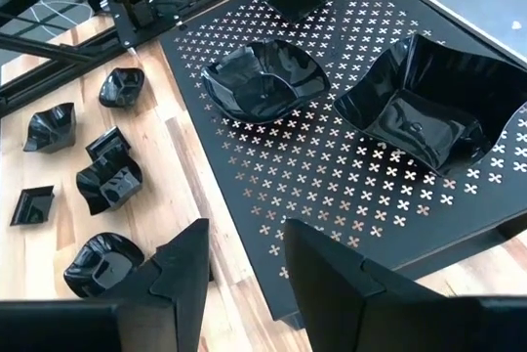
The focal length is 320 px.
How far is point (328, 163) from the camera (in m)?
0.230
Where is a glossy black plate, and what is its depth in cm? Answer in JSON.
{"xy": [434, 101], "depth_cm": 22.6}
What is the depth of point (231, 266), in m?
0.369
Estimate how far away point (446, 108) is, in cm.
22.1
